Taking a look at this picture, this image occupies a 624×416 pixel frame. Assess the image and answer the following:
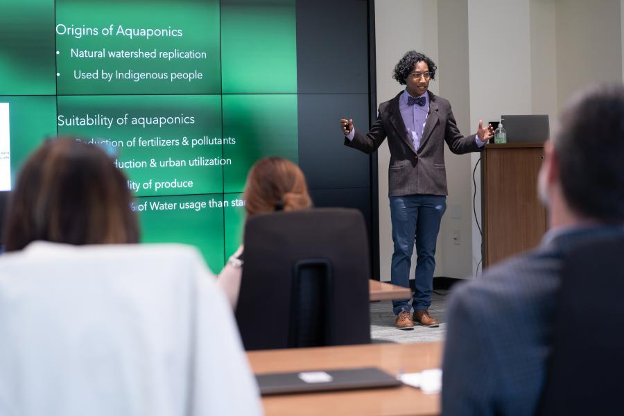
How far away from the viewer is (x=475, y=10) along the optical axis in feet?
41.3

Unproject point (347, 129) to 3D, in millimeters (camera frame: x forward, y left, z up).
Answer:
(10417, -255, 563)

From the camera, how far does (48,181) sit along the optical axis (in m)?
2.18

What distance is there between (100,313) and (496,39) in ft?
36.4

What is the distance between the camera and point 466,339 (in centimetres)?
186

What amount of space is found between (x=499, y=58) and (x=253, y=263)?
876cm

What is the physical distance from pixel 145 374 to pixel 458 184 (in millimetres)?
11094

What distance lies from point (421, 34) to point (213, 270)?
11.0 ft

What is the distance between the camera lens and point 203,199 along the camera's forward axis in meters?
11.0

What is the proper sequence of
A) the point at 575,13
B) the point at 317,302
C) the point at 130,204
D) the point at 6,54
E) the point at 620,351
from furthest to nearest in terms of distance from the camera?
the point at 575,13
the point at 6,54
the point at 317,302
the point at 130,204
the point at 620,351

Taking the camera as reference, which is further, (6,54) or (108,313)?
(6,54)

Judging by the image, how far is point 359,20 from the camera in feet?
38.4

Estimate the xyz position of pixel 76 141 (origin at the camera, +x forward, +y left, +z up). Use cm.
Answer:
(231, 37, 11)

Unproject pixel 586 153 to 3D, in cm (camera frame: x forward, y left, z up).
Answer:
(197, -37, 7)

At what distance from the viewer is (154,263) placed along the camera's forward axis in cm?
194

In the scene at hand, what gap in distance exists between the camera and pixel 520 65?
12916mm

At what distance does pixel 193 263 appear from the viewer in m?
1.97

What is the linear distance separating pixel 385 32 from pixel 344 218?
339 inches

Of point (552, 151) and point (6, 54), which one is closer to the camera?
point (552, 151)

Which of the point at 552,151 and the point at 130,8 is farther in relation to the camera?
the point at 130,8

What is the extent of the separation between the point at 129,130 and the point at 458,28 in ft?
11.5

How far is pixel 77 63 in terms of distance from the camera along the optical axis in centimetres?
1042

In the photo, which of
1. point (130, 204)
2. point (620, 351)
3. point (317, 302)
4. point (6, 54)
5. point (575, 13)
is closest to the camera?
point (620, 351)
